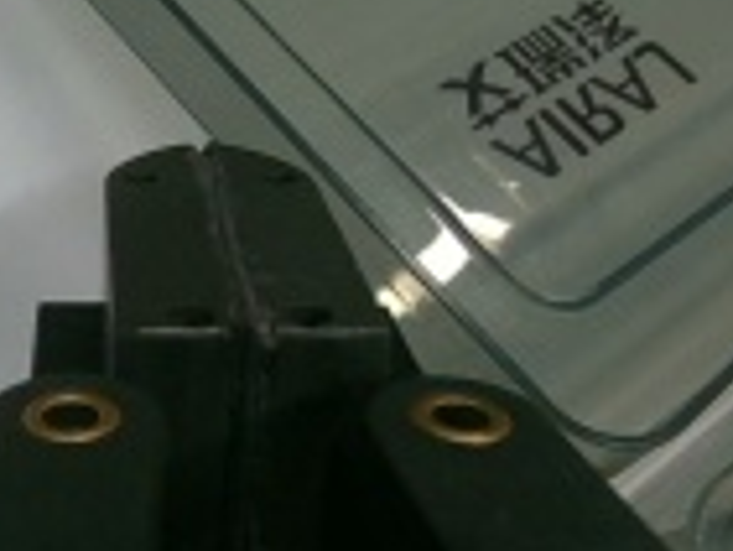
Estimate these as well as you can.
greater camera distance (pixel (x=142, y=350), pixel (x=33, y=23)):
pixel (x=33, y=23)
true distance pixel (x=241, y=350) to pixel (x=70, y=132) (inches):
2
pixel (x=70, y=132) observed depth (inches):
5
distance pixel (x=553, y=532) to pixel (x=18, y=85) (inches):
3
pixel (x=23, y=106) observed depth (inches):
5
